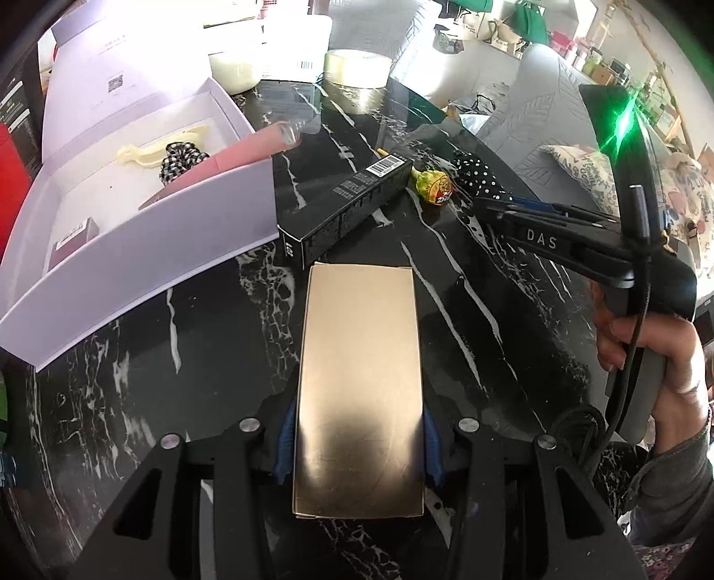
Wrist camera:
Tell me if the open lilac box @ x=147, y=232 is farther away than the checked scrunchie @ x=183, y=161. no
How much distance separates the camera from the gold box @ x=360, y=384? roughly 9.3 centimetres
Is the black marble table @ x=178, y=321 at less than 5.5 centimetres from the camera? no
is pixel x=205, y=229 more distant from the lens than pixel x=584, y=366 no
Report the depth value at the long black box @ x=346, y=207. roughly 15.0 centimetres
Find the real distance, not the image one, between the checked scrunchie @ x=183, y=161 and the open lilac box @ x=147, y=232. roughly 9.5 centimetres
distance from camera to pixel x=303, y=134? roughly 22.7 centimetres
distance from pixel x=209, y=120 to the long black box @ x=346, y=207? roughly 23.1 centimetres
